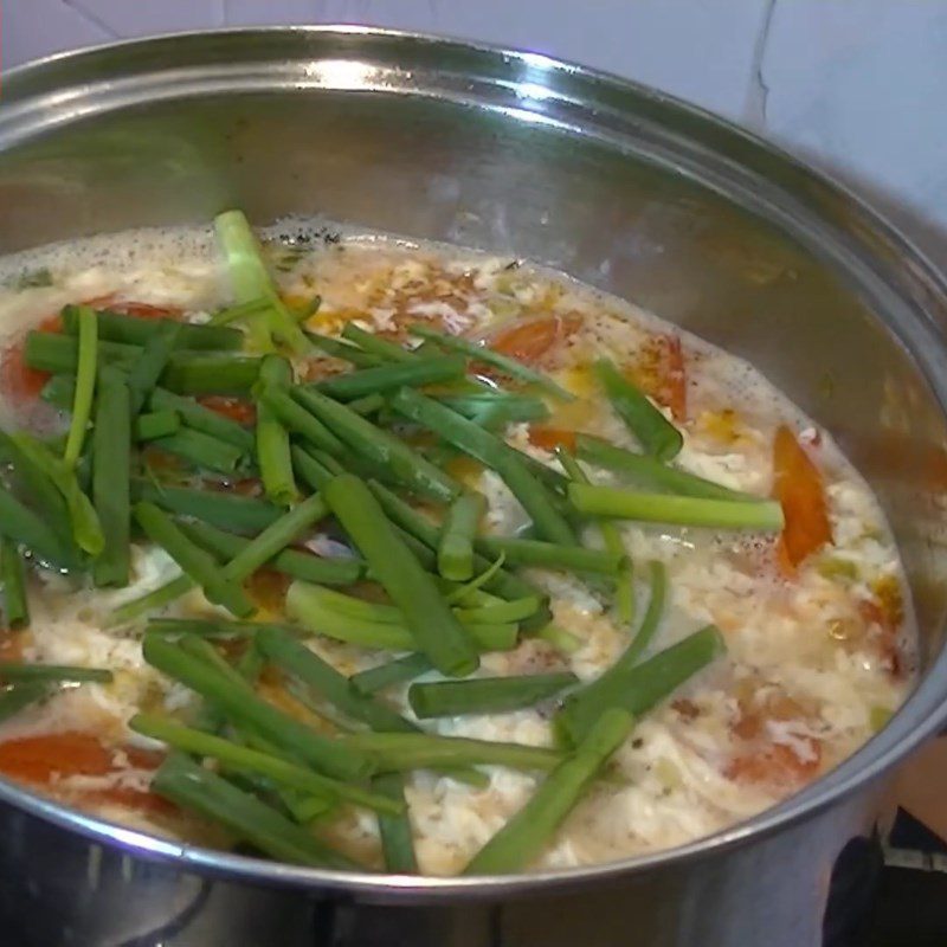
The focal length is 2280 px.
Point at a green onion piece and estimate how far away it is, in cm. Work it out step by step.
Position in the image: (258, 761)
Endpoints: (130, 721), (400, 811)
Span in the image = sqrt((400 - 130)^2 + (811 - 721)^2) = 285 px
Actual span: about 5.4 cm
Depth = focal length * actual span / span in the image = 2280 * 5.4 / 285 = 43.2 cm
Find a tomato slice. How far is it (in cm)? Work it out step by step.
Position in the image: (798, 501)
Endpoints: (787, 427), (805, 558)
Span in the image = sqrt((805 - 787)^2 + (558 - 427)^2) = 132 px
Actual span: about 3.1 cm
Depth = focal length * actual span / span in the image = 2280 * 3.1 / 132 = 53.5 cm
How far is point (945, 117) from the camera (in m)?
0.529
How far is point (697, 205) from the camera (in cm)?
56.2
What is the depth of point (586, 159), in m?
0.570
